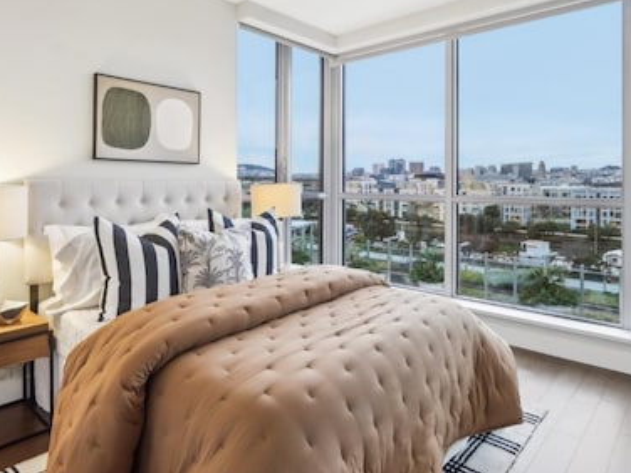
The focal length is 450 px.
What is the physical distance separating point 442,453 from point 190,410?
36.0 inches

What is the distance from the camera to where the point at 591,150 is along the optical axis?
3124mm

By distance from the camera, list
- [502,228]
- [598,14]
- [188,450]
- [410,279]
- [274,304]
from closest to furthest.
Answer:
[188,450] < [274,304] < [598,14] < [502,228] < [410,279]

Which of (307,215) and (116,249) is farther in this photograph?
(307,215)

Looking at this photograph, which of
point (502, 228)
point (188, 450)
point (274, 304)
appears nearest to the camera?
point (188, 450)

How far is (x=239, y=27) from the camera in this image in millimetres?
3487

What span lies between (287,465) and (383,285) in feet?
4.61

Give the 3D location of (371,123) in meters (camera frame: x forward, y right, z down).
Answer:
(4.33, 0.56, -1.13)

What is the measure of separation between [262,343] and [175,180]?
1.87 metres

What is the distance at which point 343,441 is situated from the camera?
1.29 metres

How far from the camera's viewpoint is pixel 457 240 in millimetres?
3911

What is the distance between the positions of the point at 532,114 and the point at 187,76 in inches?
103

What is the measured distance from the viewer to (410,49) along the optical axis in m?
3.98

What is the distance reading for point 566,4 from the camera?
3.05m

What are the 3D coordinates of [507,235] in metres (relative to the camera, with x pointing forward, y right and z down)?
(3.60, 1.53, -0.02)

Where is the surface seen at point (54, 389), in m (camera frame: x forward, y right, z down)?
(2.36, -1.31, 0.76)

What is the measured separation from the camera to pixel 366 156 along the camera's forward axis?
4.40 meters

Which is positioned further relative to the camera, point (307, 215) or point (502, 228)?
point (307, 215)

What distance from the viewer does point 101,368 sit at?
1616 millimetres

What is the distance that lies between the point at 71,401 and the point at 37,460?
26.7 inches

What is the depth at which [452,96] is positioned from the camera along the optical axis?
3757 mm

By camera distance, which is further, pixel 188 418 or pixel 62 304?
pixel 62 304

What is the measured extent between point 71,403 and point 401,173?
325cm
